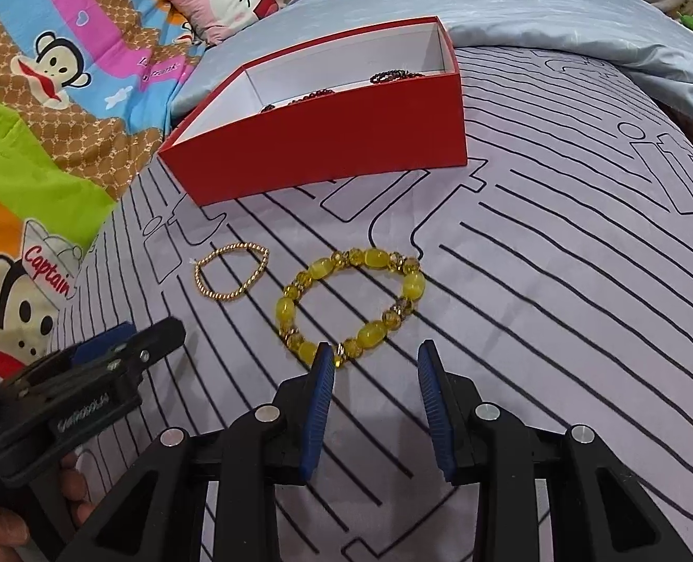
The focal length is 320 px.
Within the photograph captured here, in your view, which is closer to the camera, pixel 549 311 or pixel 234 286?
pixel 549 311

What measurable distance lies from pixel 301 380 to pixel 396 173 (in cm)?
15.4

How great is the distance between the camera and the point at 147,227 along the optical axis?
28.1 centimetres

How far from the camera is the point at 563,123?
18.4 centimetres

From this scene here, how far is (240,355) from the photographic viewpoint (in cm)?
16.8

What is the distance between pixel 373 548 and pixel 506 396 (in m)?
0.086

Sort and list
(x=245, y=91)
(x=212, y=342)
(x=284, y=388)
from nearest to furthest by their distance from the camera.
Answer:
(x=284, y=388)
(x=212, y=342)
(x=245, y=91)

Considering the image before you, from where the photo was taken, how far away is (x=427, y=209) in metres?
0.180

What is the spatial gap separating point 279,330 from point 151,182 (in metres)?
0.309

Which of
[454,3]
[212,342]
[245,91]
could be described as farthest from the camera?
[454,3]

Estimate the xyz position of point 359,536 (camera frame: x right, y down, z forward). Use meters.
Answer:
(0.003, 0.105, 0.102)

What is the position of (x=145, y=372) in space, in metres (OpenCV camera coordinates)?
(-0.140, 0.063, 0.185)

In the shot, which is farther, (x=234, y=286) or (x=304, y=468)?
(x=234, y=286)

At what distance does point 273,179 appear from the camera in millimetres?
225

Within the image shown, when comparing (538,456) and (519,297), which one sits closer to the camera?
(538,456)

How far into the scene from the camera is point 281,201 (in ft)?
0.735

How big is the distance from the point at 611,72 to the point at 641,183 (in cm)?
23.4

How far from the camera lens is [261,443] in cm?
6.9

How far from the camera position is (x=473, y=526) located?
91mm

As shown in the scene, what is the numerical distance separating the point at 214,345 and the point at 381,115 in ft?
0.543

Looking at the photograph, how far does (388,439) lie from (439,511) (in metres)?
0.038

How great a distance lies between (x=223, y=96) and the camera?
0.924 ft

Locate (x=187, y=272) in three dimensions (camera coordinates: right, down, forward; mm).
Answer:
(-119, -6, 220)
